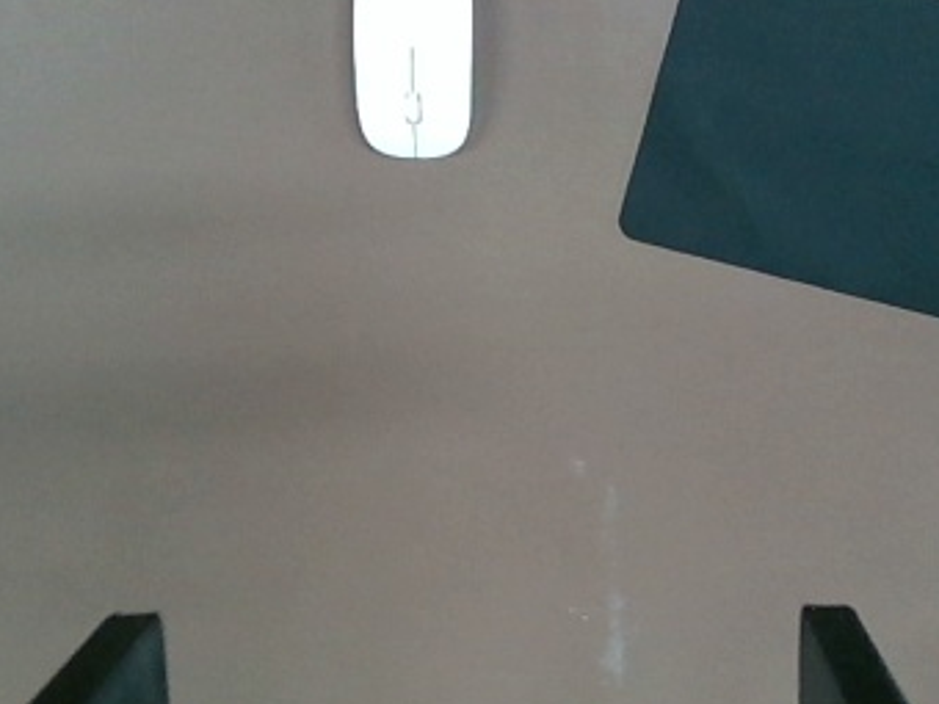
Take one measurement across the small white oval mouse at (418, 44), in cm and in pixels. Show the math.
Real size ≈ 5.7 cm
Endpoints: (354, 44), (470, 44)
Size in the image = 470 − 354 = 116 px
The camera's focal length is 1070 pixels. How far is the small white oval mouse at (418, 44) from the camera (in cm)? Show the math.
Depth = focal length × real size ÷ size in the image = 1070 × 5.7 ÷ 116 = 52.6 cm
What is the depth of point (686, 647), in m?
0.616
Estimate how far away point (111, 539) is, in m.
0.593
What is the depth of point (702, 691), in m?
0.622
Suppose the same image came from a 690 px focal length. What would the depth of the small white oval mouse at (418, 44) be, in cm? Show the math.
Depth = focal length × real size ÷ size in the image = 690 × 5.7 ÷ 116 = 33.9 cm
